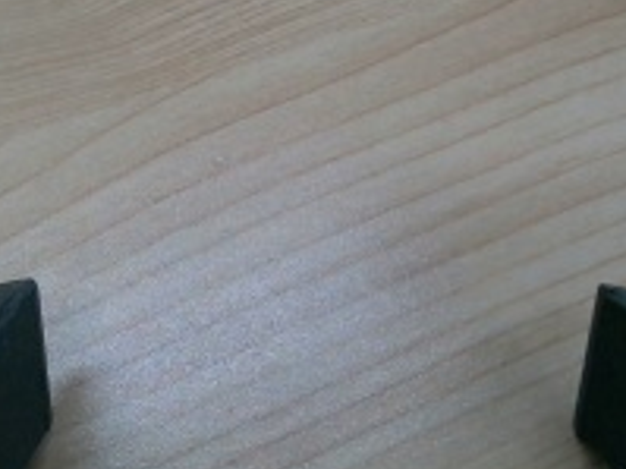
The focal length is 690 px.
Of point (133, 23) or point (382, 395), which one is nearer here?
point (382, 395)

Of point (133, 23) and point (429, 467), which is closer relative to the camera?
point (429, 467)

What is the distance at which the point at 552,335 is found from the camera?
11.3 centimetres

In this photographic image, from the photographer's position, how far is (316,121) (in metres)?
0.132

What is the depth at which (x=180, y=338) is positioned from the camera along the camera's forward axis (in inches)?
4.21

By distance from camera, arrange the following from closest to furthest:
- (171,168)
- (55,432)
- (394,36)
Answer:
(55,432) < (171,168) < (394,36)

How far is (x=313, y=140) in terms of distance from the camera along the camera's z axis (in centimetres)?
13.0

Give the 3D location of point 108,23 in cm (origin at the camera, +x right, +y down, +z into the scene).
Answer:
(-4.2, -4.3, 14.1)

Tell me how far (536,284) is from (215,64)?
73mm

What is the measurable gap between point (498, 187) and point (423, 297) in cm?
2.8

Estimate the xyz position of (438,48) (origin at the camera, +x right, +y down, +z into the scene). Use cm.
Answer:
(2.5, -3.8, 14.5)

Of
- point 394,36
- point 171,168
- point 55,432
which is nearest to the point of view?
point 55,432

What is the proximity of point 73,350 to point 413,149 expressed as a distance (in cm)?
7.1

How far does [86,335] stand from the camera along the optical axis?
0.106m

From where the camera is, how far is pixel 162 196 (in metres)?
0.120

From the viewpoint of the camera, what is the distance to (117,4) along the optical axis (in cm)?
14.4

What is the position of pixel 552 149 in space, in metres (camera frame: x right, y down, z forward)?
(0.044, -0.016, 0.134)

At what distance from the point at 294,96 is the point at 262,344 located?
52mm

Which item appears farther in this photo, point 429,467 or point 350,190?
point 350,190

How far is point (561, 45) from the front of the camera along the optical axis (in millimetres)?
149

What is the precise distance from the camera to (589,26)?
152 mm

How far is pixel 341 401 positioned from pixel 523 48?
85mm
